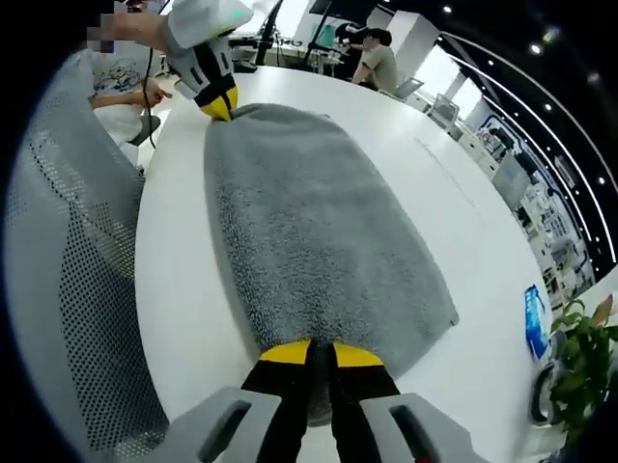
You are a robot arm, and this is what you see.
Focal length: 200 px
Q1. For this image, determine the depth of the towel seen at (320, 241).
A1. About 15 centimetres

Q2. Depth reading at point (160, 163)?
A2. About 16 centimetres

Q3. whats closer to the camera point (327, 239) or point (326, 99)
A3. Point (327, 239)

